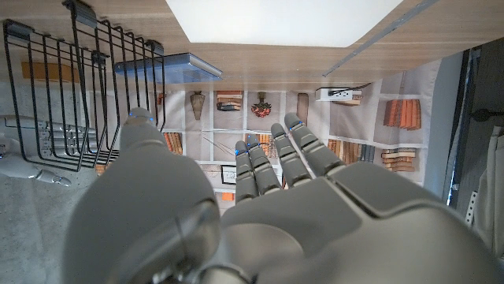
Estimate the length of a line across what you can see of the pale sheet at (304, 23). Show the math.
Actual span ≈ 30.2 cm
Endpoints: (179, 23), (377, 23)
Span in the image = 377 − 179 = 198 px
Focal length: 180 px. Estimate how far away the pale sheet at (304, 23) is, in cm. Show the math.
Distance = focal length × actual span ÷ span in the image = 180 × 30.2 ÷ 198 = 27.5 cm
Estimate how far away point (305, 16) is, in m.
0.25
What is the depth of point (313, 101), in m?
0.84
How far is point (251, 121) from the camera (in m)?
0.87
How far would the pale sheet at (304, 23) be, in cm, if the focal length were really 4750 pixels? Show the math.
Distance = focal length × actual span ÷ span in the image = 4750 × 30.2 ÷ 198 = 724.5 cm
